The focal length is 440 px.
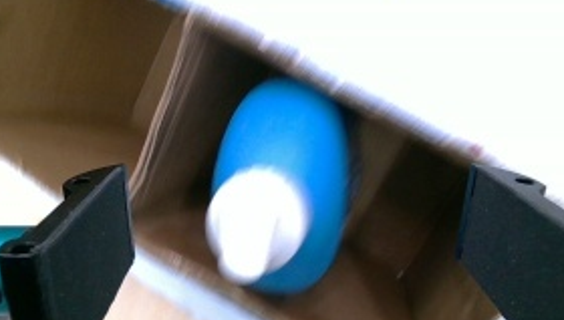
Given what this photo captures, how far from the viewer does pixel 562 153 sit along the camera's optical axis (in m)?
0.298

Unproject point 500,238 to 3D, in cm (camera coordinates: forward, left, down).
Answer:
(9.4, -4.6, 1.7)

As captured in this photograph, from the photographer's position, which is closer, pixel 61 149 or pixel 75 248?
pixel 75 248

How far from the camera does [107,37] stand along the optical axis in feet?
0.963

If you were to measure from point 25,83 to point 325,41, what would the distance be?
0.659 ft

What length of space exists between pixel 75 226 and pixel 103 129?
265 mm

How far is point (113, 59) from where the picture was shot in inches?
12.17

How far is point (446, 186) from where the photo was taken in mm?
315

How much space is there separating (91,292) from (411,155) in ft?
0.889

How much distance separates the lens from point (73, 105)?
0.971 ft

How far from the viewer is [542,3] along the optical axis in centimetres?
29.5

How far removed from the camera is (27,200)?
39.7 cm

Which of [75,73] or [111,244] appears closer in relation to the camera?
[111,244]

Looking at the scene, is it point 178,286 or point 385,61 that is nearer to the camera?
point 385,61

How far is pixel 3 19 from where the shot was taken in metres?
0.221

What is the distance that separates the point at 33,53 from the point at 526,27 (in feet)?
1.012

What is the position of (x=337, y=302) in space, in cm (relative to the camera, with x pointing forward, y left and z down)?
(24.3, -3.1, 8.0)

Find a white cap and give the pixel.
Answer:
[280, 194]
